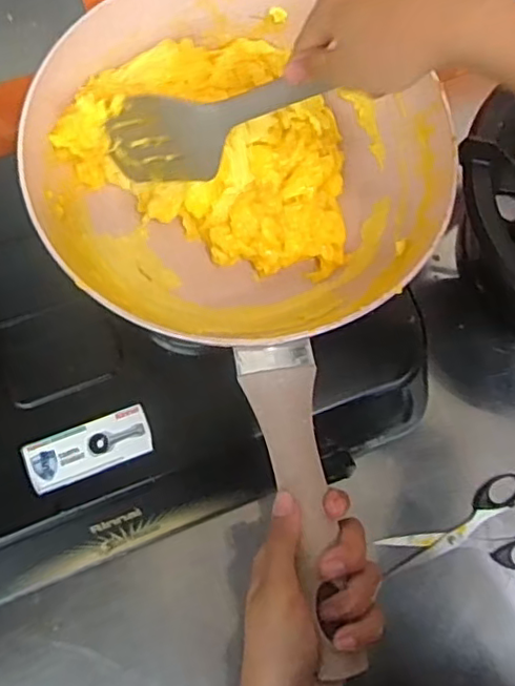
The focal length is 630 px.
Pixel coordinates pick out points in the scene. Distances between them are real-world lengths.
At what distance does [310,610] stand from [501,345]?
1.299ft

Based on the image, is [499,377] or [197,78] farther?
[499,377]

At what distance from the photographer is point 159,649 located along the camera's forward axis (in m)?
0.568

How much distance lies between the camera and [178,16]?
0.502 m

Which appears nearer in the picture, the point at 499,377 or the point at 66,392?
the point at 66,392

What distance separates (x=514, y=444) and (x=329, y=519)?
1.038 feet

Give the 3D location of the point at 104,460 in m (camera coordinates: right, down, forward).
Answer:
(-0.120, 0.092, 0.501)

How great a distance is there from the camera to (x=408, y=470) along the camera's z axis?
611 millimetres

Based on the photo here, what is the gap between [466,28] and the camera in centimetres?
27.7

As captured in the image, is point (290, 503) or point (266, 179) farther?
point (266, 179)

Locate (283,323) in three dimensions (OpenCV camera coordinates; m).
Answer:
(0.019, -0.015, 0.462)

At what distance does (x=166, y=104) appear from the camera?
409 mm

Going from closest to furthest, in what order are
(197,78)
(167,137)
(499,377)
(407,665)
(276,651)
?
1. (276,651)
2. (167,137)
3. (197,78)
4. (407,665)
5. (499,377)

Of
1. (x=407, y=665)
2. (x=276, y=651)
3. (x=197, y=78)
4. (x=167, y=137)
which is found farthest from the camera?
(x=407, y=665)

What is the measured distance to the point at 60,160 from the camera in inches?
18.64

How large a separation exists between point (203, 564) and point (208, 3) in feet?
1.589

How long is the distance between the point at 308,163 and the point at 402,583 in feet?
1.242

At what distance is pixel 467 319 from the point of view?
66.0 cm

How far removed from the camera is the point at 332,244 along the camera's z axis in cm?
49.1

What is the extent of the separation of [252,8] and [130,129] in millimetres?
156

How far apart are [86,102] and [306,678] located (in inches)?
15.31

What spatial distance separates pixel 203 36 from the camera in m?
0.522

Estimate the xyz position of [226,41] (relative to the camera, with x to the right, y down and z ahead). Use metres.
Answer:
(-0.027, -0.258, 0.527)
